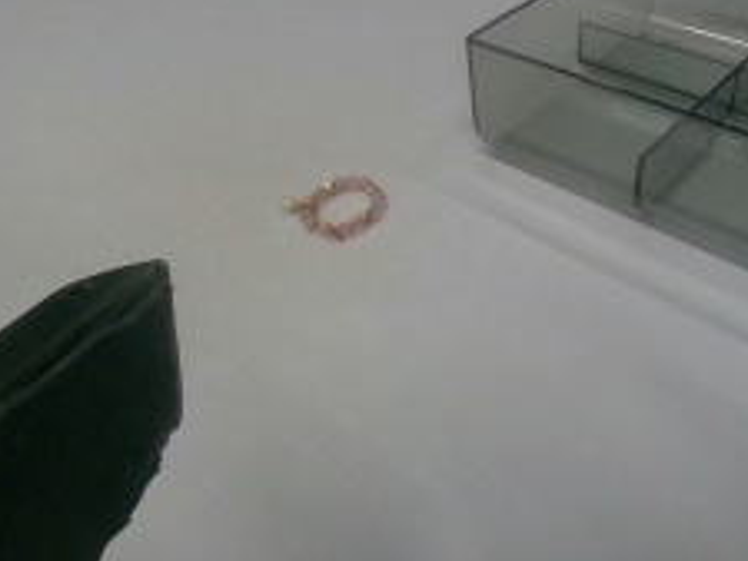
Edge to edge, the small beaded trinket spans 27 millimetres.
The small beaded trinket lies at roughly 244 millimetres from the camera.
